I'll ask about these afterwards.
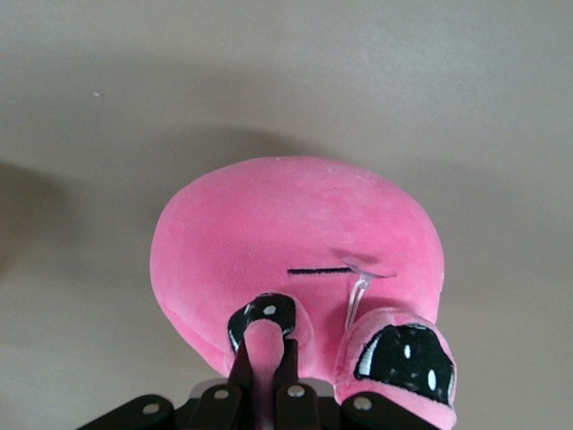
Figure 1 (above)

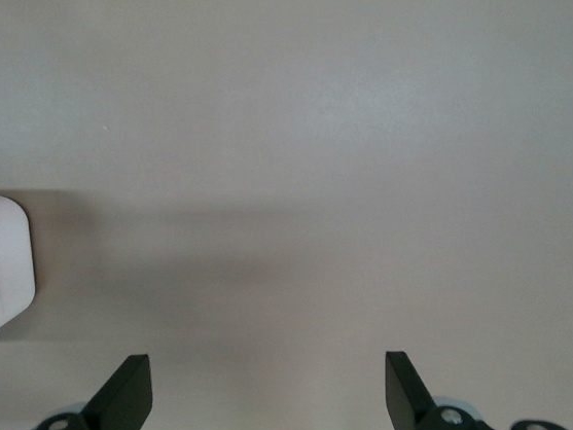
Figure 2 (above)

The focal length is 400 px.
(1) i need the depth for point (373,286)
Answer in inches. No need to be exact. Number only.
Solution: 25
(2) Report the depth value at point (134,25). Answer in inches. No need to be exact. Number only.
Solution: 23
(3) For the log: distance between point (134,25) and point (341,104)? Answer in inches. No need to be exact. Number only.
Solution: 13
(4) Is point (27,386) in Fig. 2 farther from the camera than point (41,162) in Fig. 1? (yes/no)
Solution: Yes.
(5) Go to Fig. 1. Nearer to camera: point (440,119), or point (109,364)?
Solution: point (440,119)
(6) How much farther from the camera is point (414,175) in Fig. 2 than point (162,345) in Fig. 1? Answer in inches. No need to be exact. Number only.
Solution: 3
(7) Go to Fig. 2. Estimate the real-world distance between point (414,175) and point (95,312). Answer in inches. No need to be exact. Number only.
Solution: 22
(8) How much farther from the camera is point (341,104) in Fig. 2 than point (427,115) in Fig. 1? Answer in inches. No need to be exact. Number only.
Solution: 8
